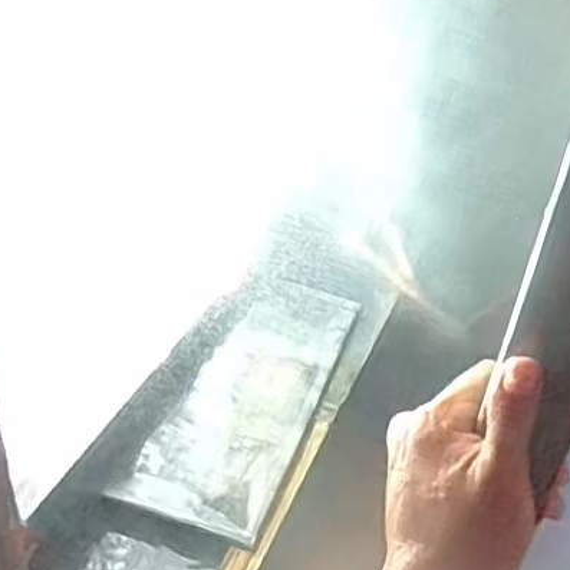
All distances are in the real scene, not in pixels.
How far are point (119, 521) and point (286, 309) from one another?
0.322 meters

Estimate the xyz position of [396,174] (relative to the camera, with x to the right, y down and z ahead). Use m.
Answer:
(0.136, -0.134, 0.970)

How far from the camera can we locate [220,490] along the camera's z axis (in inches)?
28.54

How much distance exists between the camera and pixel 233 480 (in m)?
0.734

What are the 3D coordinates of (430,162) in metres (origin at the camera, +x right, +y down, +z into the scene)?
(0.176, -0.148, 0.973)

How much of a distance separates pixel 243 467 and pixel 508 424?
1.444 feet

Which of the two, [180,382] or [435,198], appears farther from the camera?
[435,198]

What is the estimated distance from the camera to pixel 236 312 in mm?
866

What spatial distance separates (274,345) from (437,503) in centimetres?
51.2

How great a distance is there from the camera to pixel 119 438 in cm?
70.7

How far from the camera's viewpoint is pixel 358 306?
0.960 m

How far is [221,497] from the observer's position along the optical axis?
72.1 cm

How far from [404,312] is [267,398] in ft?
0.897

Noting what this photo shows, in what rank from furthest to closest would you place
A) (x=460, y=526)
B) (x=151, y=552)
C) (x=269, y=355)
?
(x=269, y=355) > (x=151, y=552) > (x=460, y=526)

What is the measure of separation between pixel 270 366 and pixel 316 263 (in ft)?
0.570

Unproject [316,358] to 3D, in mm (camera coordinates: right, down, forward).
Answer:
(35, 80, 872)

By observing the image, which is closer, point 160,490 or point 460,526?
point 460,526

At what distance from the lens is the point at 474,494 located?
1.147 ft

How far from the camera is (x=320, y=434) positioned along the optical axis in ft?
2.598

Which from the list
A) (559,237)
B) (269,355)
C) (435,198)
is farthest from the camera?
(435,198)

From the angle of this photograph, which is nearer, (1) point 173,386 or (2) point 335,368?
(1) point 173,386

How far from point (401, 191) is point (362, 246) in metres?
0.081

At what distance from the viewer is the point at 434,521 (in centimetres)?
35.6
